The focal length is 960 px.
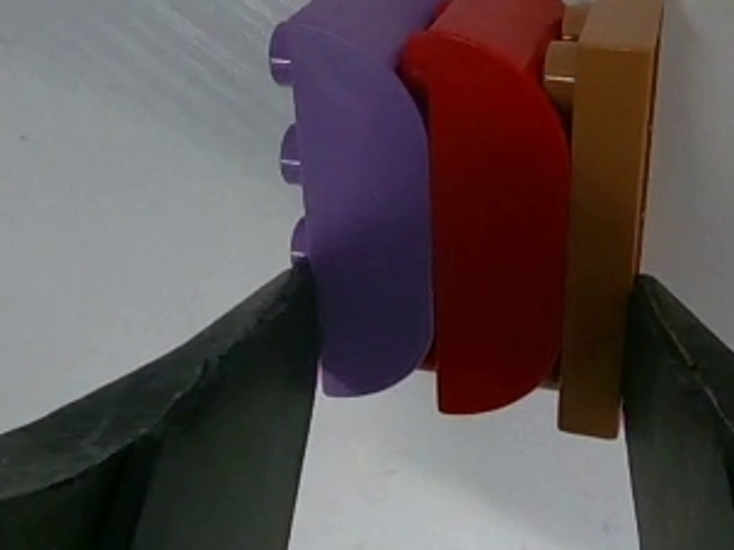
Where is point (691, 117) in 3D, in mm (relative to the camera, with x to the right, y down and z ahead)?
(51, -25, 144)

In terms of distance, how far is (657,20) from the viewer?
120mm

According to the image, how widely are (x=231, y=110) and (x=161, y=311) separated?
2.05 inches

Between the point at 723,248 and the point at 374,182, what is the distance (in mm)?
64

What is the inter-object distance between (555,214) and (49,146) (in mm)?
108

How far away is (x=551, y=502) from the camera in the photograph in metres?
0.20

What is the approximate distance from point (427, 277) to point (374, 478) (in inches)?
3.43

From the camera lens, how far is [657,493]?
0.10 m

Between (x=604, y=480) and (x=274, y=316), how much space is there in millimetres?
95

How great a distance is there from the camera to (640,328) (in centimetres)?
12.2

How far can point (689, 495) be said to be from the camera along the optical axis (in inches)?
3.46

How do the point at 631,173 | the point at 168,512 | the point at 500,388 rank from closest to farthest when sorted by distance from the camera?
the point at 168,512, the point at 631,173, the point at 500,388

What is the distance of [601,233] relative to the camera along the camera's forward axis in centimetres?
12.4

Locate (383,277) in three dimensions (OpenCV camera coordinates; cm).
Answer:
(0.3, 0.0, 13.9)

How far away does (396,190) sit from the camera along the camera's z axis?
13.1 centimetres

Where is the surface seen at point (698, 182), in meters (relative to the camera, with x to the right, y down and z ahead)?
(0.054, -0.015, 0.150)

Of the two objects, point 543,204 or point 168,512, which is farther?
point 543,204

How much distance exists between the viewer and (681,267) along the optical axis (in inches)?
6.28

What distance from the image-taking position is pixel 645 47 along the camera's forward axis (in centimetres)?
11.1

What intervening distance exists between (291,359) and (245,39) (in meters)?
0.06

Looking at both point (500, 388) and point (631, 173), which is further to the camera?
point (500, 388)

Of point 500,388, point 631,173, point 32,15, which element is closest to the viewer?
point 631,173

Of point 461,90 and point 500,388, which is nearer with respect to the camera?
point 461,90
